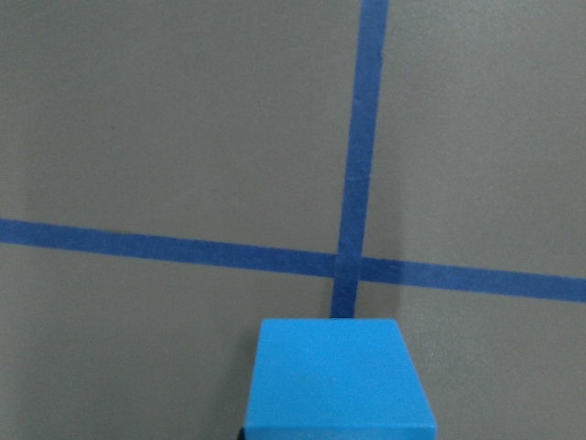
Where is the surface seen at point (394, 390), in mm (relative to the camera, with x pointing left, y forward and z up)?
(-27, 113, -46)

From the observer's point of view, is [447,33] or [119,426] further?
[119,426]

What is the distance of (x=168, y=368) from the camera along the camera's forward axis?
6.99 inches

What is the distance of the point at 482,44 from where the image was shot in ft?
0.521

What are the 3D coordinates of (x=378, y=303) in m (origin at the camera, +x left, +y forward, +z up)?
(-0.035, 0.173, -0.035)

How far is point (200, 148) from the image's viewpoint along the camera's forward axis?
0.166 meters

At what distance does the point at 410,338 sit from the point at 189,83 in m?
0.135

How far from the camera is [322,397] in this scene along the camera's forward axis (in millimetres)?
110

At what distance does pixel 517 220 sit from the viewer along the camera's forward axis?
0.167 metres

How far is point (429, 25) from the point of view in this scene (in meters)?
0.158

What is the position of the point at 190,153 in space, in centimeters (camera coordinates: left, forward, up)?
(4.0, 16.6, 2.6)

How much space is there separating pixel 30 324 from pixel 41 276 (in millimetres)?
22

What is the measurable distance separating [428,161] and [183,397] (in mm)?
140

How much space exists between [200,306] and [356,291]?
0.064 meters

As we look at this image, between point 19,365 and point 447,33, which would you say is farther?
point 19,365

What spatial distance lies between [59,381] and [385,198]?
0.157 m

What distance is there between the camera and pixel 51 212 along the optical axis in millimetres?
170

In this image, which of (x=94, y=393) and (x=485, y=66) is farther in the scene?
(x=94, y=393)

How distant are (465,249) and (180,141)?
12.1 cm

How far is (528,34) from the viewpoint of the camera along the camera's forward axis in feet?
0.518

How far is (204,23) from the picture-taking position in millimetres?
160
